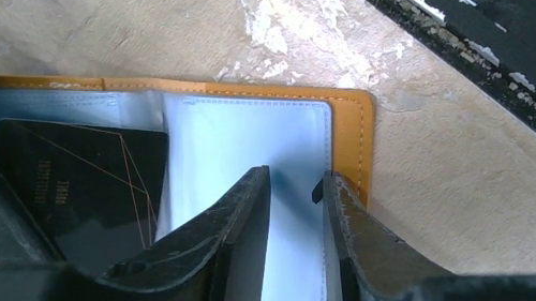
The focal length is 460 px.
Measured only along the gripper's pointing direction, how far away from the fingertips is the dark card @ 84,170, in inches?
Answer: 0.3 inches.
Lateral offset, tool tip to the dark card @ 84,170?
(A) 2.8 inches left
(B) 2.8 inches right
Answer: (A)
